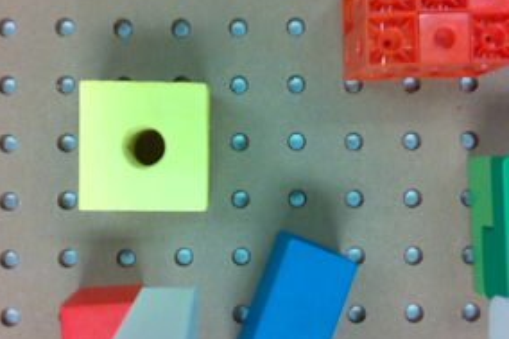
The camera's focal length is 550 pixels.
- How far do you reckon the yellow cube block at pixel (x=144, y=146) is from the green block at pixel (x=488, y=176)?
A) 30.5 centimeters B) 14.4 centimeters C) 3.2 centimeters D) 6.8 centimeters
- B
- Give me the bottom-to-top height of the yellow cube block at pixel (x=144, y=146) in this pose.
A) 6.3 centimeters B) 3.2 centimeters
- B
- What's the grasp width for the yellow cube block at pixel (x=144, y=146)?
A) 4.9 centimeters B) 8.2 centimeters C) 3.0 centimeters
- A
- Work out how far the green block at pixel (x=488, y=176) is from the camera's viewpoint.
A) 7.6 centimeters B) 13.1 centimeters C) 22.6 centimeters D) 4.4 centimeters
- C
